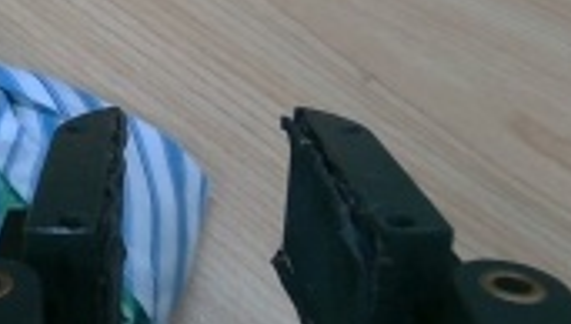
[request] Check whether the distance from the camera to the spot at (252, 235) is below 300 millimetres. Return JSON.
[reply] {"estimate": true}
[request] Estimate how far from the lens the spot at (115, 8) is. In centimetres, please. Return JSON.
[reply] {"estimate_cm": 18.7}
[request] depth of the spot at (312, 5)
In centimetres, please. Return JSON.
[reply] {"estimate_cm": 19.5}
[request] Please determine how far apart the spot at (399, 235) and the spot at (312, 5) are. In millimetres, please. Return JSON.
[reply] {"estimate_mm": 129}
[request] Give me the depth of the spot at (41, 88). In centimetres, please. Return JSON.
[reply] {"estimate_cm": 15.5}
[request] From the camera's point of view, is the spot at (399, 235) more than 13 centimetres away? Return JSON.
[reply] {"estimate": false}
